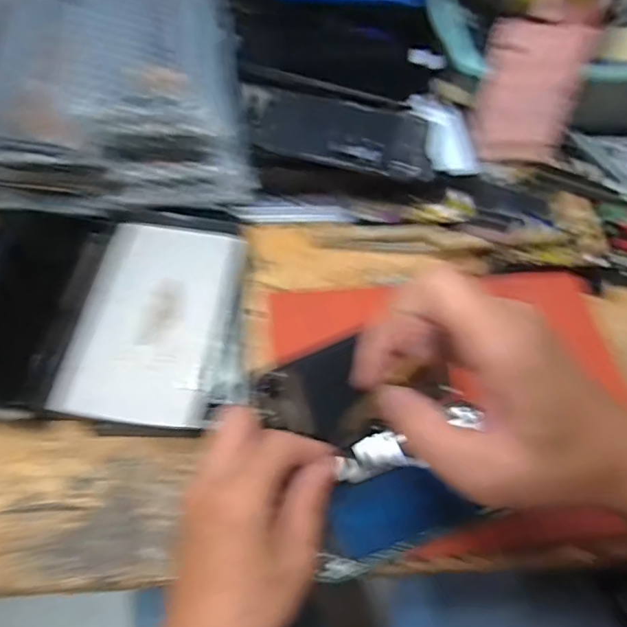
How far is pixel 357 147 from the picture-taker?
0.41m

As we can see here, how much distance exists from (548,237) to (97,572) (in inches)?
16.30

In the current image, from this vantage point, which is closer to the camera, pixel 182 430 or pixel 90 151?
pixel 182 430

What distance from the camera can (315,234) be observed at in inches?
17.75

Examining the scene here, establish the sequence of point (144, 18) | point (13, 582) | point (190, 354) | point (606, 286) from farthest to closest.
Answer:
1. point (606, 286)
2. point (144, 18)
3. point (190, 354)
4. point (13, 582)

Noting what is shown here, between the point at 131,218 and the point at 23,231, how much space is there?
0.08 m

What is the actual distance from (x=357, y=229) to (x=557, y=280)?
0.16 metres

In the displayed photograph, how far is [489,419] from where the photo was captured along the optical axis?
222 mm

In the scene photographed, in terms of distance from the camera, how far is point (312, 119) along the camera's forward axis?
16.59 inches

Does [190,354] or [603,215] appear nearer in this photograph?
[190,354]

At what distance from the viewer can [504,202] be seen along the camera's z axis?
49.0 cm

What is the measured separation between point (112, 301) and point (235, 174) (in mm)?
134

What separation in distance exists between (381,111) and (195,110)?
0.510 feet

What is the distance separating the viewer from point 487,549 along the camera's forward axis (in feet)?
1.04

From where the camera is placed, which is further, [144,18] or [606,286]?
[606,286]

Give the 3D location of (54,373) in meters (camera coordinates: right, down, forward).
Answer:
(-0.172, 0.040, 0.336)

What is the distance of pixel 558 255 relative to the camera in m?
0.45

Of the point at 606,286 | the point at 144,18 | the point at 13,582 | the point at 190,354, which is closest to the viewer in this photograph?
the point at 13,582

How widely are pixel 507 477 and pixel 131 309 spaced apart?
0.27 meters

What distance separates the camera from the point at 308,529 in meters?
0.28

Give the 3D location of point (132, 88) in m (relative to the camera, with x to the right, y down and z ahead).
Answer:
(-0.121, -0.148, 0.354)

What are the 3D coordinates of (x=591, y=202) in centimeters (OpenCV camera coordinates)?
(23.5, -9.2, 47.8)

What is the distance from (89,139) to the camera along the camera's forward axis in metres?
0.37
